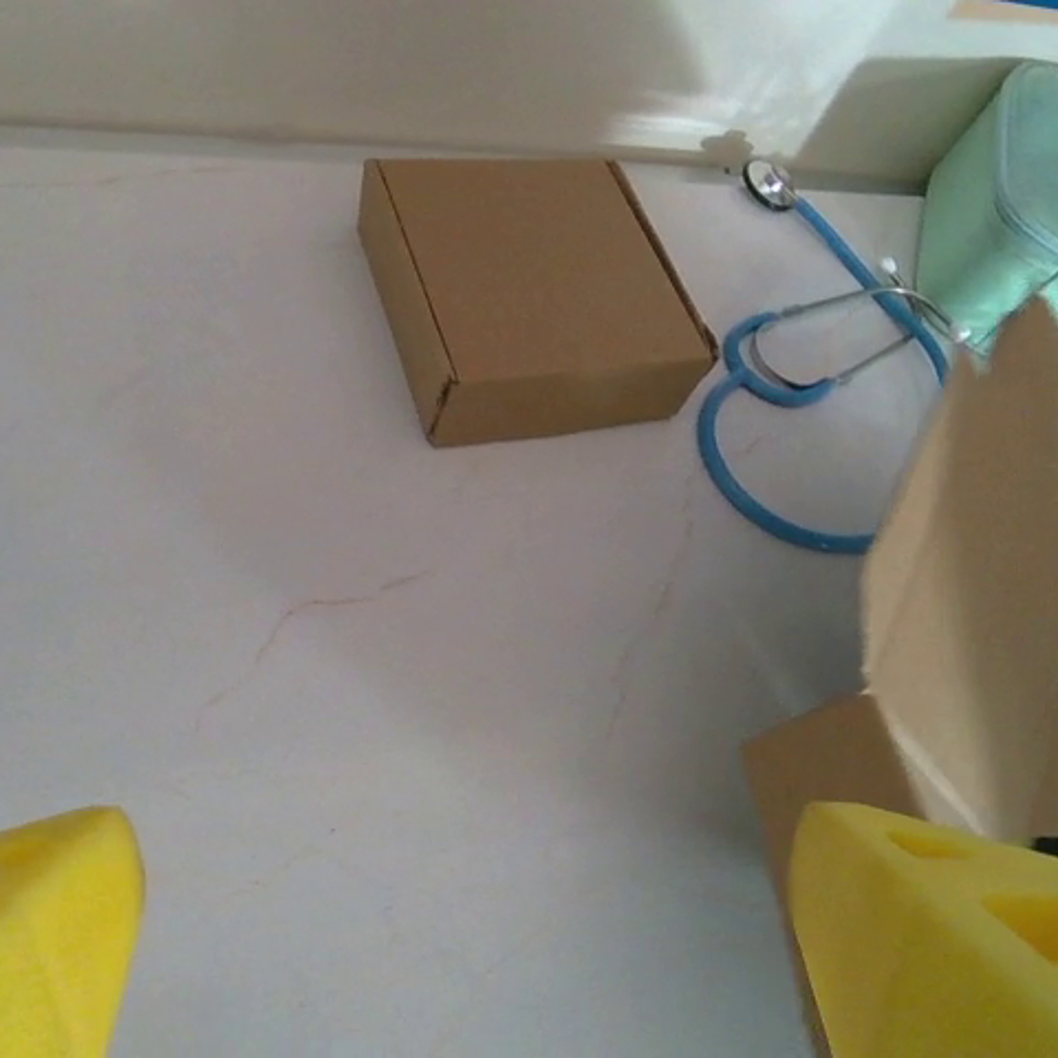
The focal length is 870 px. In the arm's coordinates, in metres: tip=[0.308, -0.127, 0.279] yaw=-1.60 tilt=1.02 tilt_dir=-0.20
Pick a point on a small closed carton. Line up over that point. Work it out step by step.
Small closed carton: at (536, 294)
Going straight down, the gripper lands at: (271, 995)
Offset right in the image ≈ 0.097 m
Offset up in the image ≈ 0.314 m
Image right, in the arm's axes = (cos(yaw), sin(yaw)) = (cos(-1.60), sin(-1.60)) = (-0.029, -1.000)
Image up, in the arm's axes = (-sin(yaw), cos(yaw)) = (1.000, -0.029)
Move = offset right × image right + offset up × image up = 0.097 × (-0.029, -1.000) + 0.314 × (1.000, -0.029) = (0.311, -0.106) m
Goal = tip + move = (0.308, -0.127) + (0.311, -0.106) = (0.619, -0.233) m
Length of the move = √(0.311² + (-0.106)²) = 0.329 m
Lined up to begin with (within 0.02 m)? 0.329 ≥ 0.02, so no
